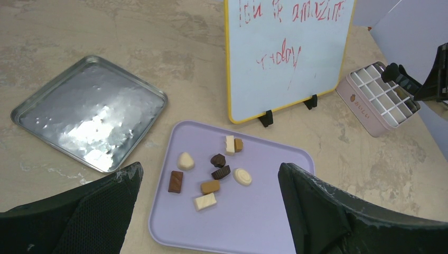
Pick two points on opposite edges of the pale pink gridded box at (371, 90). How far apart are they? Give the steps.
True size ≈ 18.0 cm
Edge pixels: (356, 70), (399, 125)
Size in pixels = √((399 - 356)² + (125 - 70)²) = 70 px
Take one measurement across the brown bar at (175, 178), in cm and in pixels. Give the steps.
True size ≈ 3.3 cm
Edge pixels: (174, 192), (177, 171)
Size in pixels = √((177 - 174)² + (192 - 171)²) = 21 px
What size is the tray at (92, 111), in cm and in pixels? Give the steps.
True size ≈ 19.1 cm
Edge pixels: (48, 82), (140, 139)
Size in pixels = √((140 - 48)² + (139 - 82)²) = 108 px
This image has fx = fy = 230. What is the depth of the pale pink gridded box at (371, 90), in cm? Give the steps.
Distance = focal length · true size / size in pixels = 230 · 18.0 / 70 = 59.1 cm
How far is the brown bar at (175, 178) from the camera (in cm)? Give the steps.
Distance = focal length · true size / size in pixels = 230 · 3.3 / 21 = 36.1 cm
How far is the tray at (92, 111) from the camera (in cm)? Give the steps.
Distance = focal length · true size / size in pixels = 230 · 19.1 / 108 = 40.7 cm
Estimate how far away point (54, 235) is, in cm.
7.1
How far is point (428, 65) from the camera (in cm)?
72.4
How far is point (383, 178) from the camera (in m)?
0.547
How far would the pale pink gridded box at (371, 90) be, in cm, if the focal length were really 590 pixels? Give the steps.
Distance = focal length · true size / size in pixels = 590 · 18.0 / 70 = 151.7 cm
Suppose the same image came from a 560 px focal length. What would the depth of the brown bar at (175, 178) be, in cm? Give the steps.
Distance = focal length · true size / size in pixels = 560 · 3.3 / 21 = 88.0 cm
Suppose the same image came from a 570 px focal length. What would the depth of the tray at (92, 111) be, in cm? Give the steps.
Distance = focal length · true size / size in pixels = 570 · 19.1 / 108 = 100.8 cm
